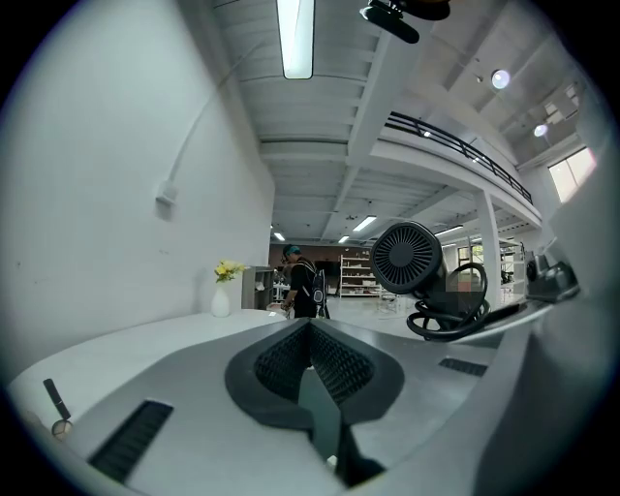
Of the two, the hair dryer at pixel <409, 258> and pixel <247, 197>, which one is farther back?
pixel <247, 197>
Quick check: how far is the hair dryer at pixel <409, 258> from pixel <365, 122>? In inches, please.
~62.7 inches
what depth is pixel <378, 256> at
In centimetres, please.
~14.5 centimetres
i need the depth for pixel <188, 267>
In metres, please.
~0.698 metres
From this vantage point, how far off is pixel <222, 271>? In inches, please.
~28.1 inches
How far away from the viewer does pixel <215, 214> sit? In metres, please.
~0.941 metres
